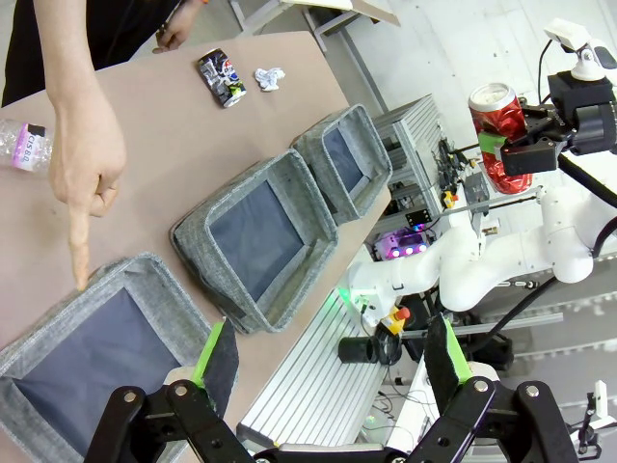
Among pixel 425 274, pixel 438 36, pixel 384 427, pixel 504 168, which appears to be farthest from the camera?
pixel 438 36

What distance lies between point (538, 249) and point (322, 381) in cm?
65.6

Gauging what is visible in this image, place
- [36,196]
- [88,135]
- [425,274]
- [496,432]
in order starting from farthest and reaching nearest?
1. [425,274]
2. [36,196]
3. [88,135]
4. [496,432]

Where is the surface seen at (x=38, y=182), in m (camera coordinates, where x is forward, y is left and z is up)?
(0.349, 0.354, 0.071)

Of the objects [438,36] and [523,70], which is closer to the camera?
[523,70]

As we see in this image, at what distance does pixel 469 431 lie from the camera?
0.072 meters

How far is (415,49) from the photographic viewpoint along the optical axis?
3.135 metres

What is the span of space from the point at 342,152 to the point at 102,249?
0.679 metres

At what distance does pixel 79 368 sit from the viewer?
34.7cm

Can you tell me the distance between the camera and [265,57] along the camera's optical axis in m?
0.759

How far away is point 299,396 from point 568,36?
89.1cm

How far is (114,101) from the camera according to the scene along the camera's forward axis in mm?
453

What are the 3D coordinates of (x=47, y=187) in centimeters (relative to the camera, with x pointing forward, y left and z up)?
(36.0, 34.5, 6.5)

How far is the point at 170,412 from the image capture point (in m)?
0.087

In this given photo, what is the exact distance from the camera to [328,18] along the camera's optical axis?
2.990 metres

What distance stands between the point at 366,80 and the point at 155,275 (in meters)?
3.757

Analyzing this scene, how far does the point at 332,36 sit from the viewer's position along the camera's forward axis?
3.257 m

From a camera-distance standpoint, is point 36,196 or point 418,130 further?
point 418,130

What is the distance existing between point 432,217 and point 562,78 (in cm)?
182.4

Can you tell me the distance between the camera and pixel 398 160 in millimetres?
2109

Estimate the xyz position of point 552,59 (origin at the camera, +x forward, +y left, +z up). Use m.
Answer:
(2.406, -2.257, 1.667)

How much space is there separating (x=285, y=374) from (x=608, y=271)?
3743mm

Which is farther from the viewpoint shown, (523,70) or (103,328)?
(523,70)
